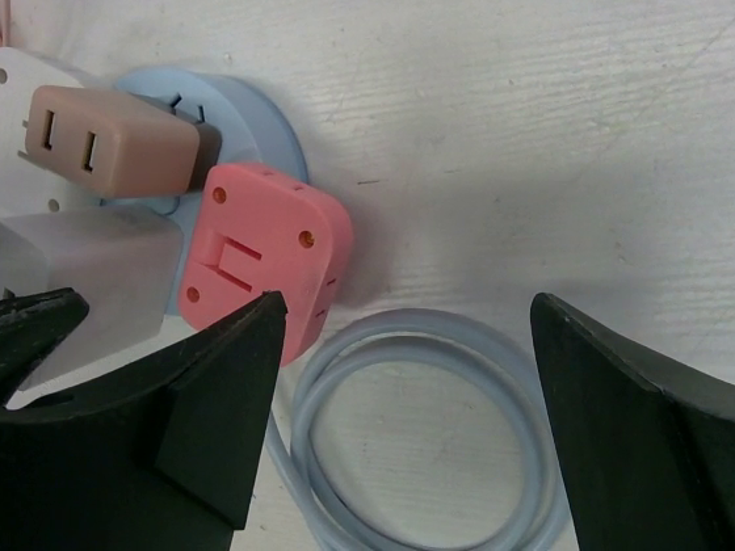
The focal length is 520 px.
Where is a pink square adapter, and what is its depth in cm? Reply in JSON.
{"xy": [272, 232], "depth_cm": 17.2}
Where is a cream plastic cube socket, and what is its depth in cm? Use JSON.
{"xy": [110, 252], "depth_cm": 17.2}
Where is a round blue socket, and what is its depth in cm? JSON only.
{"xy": [257, 134], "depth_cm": 19.1}
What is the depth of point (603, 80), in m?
0.172
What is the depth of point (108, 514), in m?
0.066
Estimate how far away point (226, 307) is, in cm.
18.3
